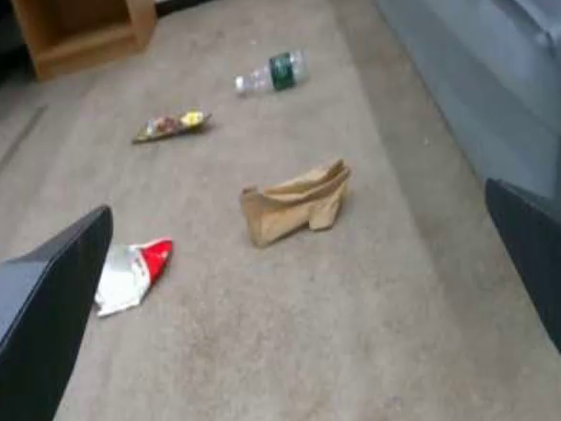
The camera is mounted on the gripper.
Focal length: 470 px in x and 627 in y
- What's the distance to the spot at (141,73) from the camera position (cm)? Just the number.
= 148.1
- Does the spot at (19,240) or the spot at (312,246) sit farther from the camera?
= spot at (19,240)
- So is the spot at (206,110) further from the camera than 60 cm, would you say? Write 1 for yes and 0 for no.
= 1
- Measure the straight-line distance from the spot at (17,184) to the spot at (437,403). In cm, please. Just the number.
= 103.0
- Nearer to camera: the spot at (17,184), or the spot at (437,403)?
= spot at (437,403)
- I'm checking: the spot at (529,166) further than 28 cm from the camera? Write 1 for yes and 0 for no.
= 1
